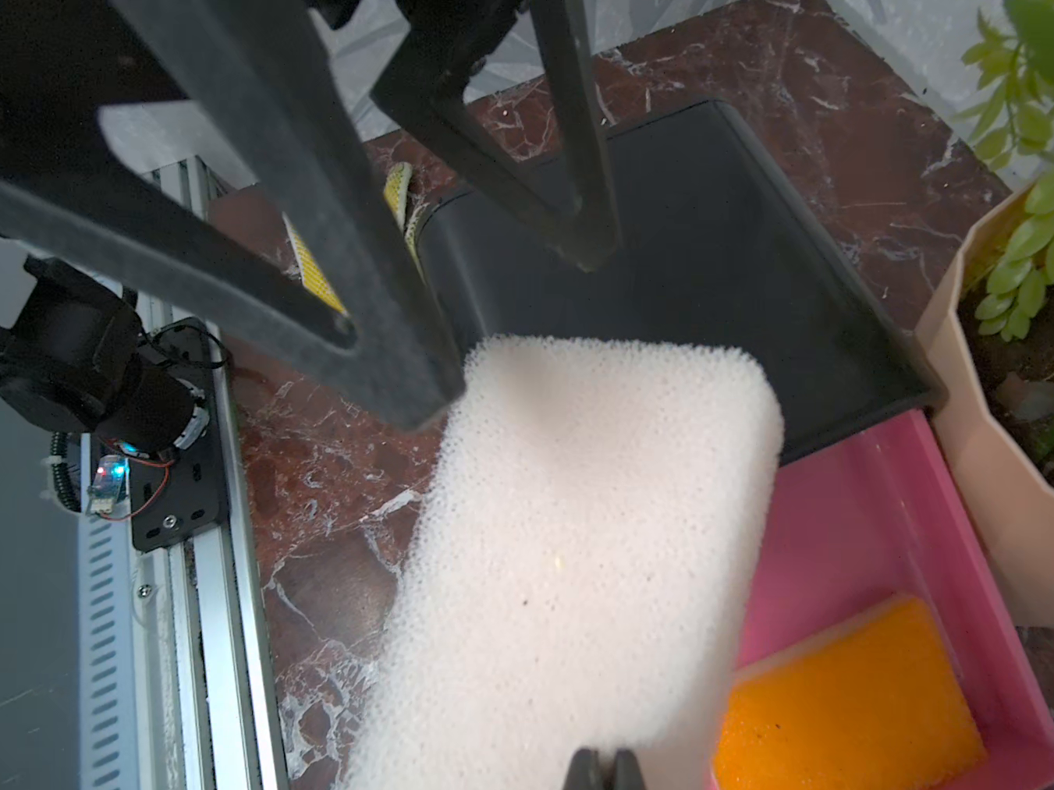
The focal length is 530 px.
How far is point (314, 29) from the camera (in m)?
0.06
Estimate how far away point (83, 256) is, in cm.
7.5
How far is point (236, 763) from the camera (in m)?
0.35
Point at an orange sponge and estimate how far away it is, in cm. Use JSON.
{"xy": [847, 728], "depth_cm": 22.8}
